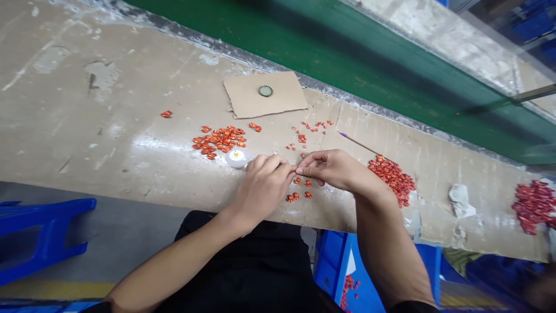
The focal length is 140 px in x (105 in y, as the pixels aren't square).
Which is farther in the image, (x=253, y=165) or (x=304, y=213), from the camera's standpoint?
(x=304, y=213)

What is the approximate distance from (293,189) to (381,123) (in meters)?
0.34

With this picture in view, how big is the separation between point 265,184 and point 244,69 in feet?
1.05

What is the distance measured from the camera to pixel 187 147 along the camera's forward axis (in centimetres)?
24.3

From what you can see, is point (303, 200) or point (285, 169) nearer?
point (285, 169)

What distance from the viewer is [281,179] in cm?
21.0

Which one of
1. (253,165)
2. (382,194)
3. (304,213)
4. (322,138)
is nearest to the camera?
(382,194)

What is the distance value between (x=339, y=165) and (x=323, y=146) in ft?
0.35

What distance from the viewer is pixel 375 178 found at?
0.20 metres

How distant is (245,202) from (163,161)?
0.17 meters

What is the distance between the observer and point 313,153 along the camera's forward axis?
0.26 m

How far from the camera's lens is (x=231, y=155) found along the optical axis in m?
0.18

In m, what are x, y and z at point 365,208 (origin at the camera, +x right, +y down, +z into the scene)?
(0.139, 0.097, 0.207)

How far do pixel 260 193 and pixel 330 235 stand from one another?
46.9cm

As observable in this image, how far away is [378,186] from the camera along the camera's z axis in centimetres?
18.7

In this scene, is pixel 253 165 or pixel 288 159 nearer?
pixel 253 165

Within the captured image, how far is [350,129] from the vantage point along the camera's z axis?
1.115ft

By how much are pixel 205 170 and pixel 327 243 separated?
548mm

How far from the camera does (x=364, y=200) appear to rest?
19.8 centimetres

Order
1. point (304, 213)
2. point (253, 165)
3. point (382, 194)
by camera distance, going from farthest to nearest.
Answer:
point (304, 213) → point (253, 165) → point (382, 194)

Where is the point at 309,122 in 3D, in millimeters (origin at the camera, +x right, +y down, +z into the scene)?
(82, -114, 312)

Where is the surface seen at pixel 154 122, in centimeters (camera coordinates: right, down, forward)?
(-21.0, -8.7, 23.7)

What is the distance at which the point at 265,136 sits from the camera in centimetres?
28.3
